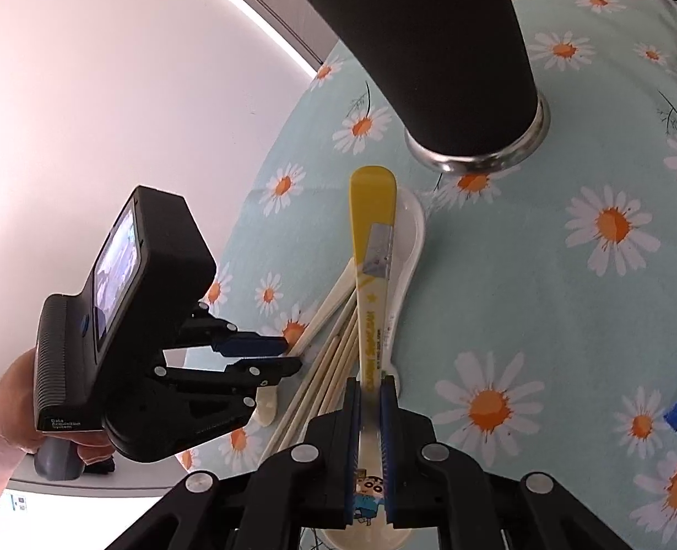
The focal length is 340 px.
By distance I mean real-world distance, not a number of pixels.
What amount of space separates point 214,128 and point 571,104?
4.895 feet

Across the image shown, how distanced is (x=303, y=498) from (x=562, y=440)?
149mm

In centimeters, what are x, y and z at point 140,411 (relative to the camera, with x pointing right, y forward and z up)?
(-9.6, 13.2, -6.2)

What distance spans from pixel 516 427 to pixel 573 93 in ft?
0.811

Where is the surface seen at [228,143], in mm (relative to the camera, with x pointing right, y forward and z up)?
(-519, 1447, 622)

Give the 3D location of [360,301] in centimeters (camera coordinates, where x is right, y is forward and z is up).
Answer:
(0.7, 11.5, -0.9)

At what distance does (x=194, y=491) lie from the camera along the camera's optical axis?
60 mm

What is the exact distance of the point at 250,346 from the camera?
0.238m

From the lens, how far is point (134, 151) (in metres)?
1.133

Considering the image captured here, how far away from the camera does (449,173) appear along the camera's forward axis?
23.1 centimetres

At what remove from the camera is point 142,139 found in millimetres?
1142

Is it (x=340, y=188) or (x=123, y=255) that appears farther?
(x=340, y=188)

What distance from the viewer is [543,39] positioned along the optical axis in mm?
219

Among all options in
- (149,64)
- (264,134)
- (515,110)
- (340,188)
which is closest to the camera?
(515,110)

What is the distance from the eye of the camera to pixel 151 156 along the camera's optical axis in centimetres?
119.6

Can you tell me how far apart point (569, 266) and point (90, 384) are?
0.822 feet

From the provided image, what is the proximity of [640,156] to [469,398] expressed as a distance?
0.201 meters

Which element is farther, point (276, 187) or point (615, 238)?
point (276, 187)

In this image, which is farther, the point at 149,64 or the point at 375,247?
the point at 149,64

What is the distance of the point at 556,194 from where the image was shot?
0.588 feet

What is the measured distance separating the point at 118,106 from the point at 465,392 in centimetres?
147.4

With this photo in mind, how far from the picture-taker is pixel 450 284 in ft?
0.667

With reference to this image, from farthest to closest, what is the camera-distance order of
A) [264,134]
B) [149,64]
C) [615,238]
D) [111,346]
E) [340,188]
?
[264,134] → [149,64] → [340,188] → [615,238] → [111,346]
